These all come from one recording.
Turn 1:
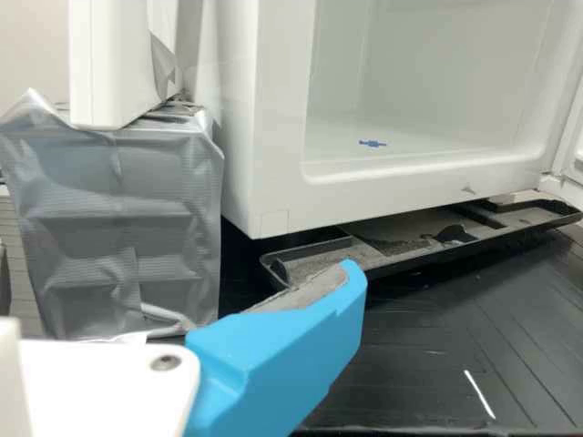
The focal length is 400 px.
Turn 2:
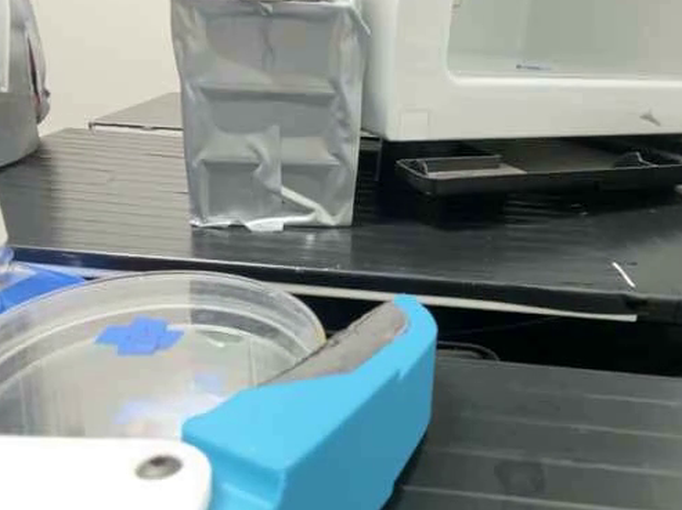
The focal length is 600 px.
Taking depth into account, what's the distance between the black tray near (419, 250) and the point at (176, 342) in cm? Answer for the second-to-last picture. 16.5 cm.
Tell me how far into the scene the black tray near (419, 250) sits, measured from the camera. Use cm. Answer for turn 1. 27.0 cm.
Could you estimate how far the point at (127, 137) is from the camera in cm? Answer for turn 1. 17.4 cm.
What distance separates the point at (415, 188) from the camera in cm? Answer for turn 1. 30.0 cm.
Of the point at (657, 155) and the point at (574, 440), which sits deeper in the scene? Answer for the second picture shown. The point at (657, 155).
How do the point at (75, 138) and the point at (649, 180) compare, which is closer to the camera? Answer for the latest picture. The point at (649, 180).
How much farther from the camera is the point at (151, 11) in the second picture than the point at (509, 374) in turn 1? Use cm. 82.8 cm.
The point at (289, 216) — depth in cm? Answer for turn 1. 24.4 cm.
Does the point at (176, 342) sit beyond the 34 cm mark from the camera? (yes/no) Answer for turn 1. No.
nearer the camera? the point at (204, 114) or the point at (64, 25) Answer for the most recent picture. The point at (204, 114).
